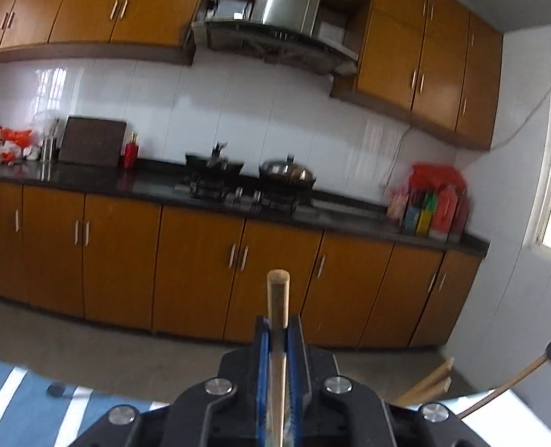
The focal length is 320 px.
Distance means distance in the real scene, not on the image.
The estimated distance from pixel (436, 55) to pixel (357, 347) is 1.89 m.
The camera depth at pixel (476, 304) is 1.70 m.
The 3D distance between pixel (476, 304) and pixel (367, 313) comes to 0.80 m.
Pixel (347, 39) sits 1.70 m from the camera.
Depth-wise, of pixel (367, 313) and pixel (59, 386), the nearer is pixel (59, 386).
